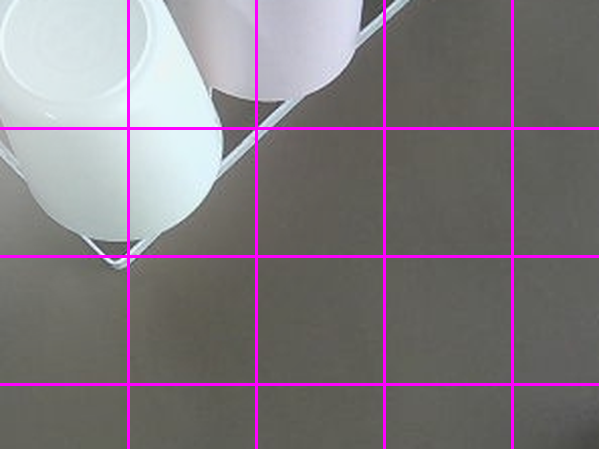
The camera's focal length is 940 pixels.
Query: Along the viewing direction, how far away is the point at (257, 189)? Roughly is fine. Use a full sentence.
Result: The camera sees the point at (257, 189) at a depth of 17 inches.
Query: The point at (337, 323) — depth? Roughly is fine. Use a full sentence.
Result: Along the camera's viewing axis, the point at (337, 323) is 17 inches out.
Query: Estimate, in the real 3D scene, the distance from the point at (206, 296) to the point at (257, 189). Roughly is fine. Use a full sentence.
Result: From the point at (206, 296) to the point at (257, 189) it is 2 inches.
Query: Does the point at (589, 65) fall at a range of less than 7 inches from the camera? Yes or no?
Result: No
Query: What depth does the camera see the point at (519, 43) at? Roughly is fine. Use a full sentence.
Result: In camera coordinates, the point at (519, 43) has a depth of 18 inches.
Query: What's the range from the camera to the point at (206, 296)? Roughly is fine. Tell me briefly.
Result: The scene depth at the point at (206, 296) is 17 inches.
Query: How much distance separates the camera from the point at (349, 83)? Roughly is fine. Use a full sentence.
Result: Measured from the camera, the point at (349, 83) is 18 inches away.
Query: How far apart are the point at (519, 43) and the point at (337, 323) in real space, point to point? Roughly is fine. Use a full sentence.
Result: A string stretched from the point at (519, 43) to the point at (337, 323) would measure 6 inches.
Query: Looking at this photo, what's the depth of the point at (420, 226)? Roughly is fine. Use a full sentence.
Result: Judging by eye, the point at (420, 226) is 17 inches from the camera.
